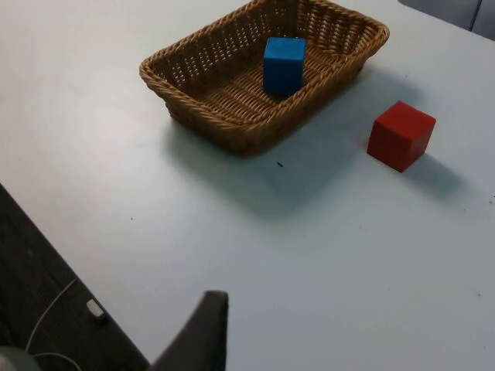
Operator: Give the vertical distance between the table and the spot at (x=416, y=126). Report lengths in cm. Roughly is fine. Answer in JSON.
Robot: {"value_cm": 5}
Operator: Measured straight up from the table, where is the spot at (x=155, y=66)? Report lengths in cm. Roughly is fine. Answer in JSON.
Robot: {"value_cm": 6}
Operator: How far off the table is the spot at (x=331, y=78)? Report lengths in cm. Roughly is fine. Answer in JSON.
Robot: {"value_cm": 6}
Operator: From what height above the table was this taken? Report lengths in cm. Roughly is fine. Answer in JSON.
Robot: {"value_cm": 39}
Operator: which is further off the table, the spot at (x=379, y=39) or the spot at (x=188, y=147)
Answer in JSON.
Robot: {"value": "spot at (x=379, y=39)"}
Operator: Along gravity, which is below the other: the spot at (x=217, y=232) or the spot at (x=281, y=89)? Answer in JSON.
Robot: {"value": "spot at (x=217, y=232)"}
